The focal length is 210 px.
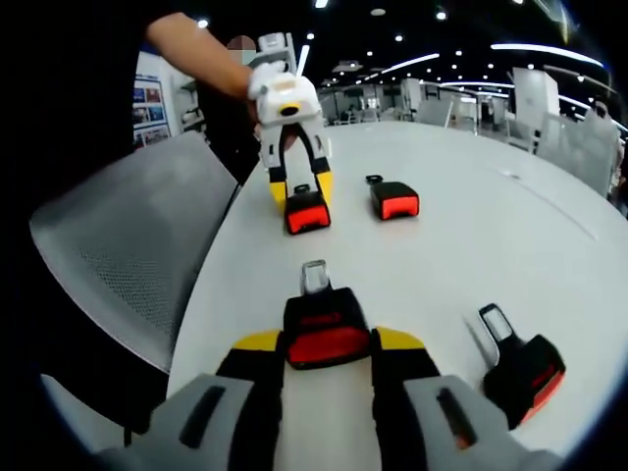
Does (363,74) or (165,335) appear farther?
(363,74)

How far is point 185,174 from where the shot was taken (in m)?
0.29

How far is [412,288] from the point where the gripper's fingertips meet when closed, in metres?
0.08

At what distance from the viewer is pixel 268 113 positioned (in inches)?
7.58

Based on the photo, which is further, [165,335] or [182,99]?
[182,99]

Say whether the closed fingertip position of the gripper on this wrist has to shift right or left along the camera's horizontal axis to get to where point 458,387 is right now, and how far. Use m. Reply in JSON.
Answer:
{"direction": "right", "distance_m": 0.045}

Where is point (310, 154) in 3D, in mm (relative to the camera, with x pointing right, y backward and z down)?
(-14, -264, -117)

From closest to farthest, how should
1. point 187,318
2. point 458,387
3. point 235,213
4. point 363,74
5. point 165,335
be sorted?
point 458,387, point 165,335, point 187,318, point 235,213, point 363,74

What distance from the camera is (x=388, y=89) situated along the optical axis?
14.974 feet

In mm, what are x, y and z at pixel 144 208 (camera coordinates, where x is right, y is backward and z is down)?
(-217, -184, -39)

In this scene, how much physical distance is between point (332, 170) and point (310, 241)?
0.27 meters

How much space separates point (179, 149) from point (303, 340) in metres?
0.39

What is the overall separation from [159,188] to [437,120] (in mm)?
1620

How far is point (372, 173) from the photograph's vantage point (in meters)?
0.39

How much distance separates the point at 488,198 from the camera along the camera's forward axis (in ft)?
0.80

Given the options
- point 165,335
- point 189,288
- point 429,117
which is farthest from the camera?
point 429,117

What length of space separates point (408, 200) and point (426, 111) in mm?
1659

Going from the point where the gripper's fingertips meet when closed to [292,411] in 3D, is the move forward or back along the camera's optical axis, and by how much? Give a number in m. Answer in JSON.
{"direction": "back", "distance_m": 0.037}

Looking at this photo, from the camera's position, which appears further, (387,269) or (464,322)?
(387,269)

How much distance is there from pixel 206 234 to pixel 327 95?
19.974 feet

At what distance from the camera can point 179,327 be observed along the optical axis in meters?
0.16

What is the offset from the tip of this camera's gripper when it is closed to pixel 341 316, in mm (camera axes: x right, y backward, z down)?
(8, 11, -18)

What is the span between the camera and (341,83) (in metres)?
4.63

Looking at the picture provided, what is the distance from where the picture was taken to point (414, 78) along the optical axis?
4.13 metres

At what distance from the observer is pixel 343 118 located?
16.299ft

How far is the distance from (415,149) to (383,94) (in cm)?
584.9

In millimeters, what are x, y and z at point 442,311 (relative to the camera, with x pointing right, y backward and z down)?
(88, -126, 52)
